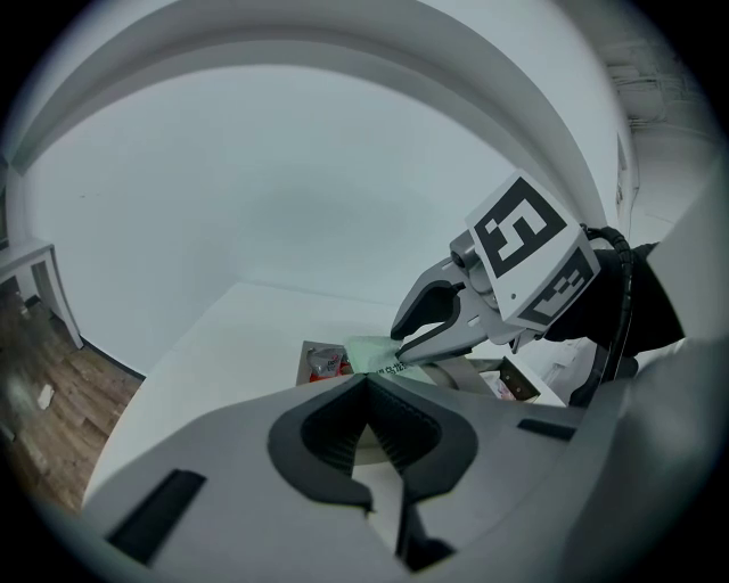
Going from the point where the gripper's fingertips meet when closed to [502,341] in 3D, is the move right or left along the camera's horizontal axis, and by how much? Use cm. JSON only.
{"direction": "right", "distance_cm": 9.1}

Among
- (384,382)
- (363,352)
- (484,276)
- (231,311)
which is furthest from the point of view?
(231,311)

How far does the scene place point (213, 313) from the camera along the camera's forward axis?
265 mm

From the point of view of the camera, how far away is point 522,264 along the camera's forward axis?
0.074m

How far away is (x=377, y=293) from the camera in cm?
48.3

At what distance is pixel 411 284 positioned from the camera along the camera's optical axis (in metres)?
0.489

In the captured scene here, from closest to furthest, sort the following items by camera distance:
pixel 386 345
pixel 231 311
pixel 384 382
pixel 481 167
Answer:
pixel 384 382 < pixel 386 345 < pixel 231 311 < pixel 481 167

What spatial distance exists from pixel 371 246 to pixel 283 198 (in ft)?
0.789

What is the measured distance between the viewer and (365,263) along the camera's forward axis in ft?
1.445

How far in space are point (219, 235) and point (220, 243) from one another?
0.067ft

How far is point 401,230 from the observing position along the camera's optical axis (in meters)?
0.418

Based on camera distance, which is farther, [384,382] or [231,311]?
[231,311]

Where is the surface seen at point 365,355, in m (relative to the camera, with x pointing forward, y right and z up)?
(0.167, 0.001, -0.066)

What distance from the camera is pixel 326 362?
16.2cm

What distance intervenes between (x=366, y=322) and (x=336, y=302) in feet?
0.332

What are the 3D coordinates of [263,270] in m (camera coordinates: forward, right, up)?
(0.402, -0.257, 0.052)

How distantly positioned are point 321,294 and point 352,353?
31.4 centimetres

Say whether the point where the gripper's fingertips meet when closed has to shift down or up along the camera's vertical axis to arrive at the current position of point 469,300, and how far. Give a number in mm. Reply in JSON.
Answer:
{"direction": "up", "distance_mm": 46}

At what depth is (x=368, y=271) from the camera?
451 millimetres

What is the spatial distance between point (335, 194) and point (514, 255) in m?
0.376

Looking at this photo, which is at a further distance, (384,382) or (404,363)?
(404,363)

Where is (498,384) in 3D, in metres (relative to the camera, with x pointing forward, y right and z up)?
(0.258, 0.258, -0.181)

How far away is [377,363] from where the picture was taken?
6.51 inches

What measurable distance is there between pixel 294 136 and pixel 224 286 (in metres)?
0.416

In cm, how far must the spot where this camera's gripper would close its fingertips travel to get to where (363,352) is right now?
6.2

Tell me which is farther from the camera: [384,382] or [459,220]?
[459,220]

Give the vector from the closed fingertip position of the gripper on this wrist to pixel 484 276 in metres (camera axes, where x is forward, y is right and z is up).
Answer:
(0.005, 0.083, 0.065)
